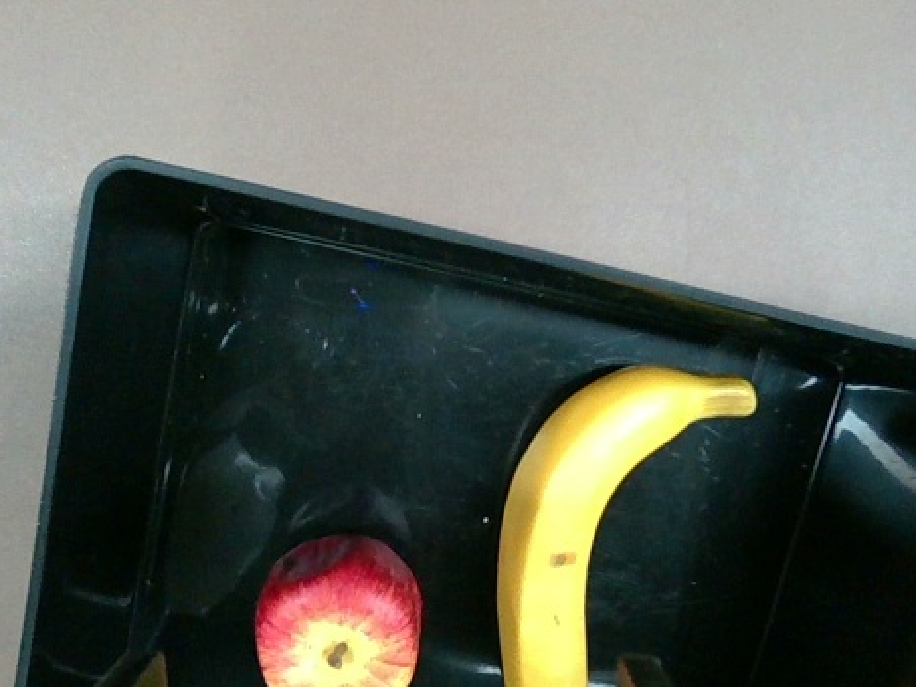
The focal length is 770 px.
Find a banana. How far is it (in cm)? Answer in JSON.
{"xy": [634, 408], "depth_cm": 31.2}
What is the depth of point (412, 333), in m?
0.338
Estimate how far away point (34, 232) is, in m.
0.321
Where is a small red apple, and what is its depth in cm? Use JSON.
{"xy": [339, 604], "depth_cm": 28.9}
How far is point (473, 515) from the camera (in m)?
0.355
